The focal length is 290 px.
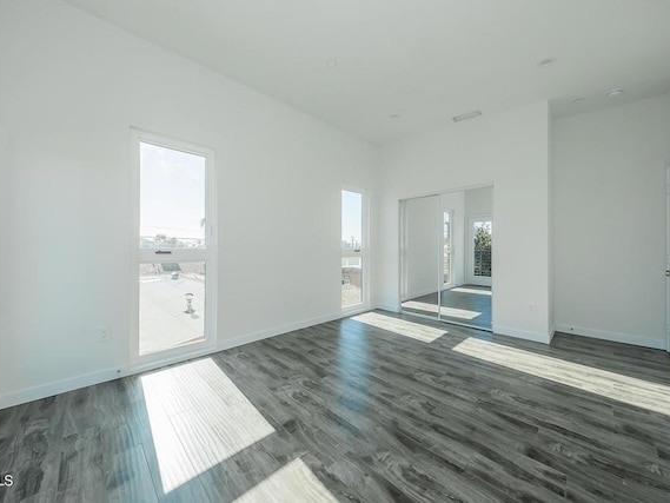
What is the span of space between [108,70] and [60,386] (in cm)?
285

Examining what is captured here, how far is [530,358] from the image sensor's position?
10.7 ft

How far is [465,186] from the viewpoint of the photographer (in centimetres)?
451

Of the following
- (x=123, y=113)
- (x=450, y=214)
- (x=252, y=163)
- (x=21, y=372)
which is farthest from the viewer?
(x=450, y=214)

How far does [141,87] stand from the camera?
294 cm

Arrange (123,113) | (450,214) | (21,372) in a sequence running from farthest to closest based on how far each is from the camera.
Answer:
1. (450,214)
2. (123,113)
3. (21,372)

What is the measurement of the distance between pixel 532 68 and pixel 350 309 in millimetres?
4191

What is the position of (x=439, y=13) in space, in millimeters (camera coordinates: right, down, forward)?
(901, -2034, 2465)

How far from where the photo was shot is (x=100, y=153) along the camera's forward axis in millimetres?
2694

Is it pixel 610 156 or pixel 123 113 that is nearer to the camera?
pixel 123 113

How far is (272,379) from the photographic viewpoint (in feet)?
9.08

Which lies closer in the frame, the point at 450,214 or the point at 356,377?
the point at 356,377

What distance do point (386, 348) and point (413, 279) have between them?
2.40 metres

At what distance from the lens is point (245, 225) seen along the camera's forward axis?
3734mm

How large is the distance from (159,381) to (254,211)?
84.0 inches

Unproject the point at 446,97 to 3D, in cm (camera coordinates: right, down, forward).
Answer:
(149, -205, 382)

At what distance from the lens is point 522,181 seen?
3964 millimetres

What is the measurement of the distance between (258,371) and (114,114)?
2826mm

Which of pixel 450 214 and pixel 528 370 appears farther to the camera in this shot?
pixel 450 214

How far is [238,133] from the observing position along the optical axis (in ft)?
12.1

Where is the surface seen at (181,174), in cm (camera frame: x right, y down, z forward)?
(-171, -86, 329)

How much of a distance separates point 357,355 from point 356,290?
2200mm

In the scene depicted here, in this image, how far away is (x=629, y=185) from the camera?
381 cm
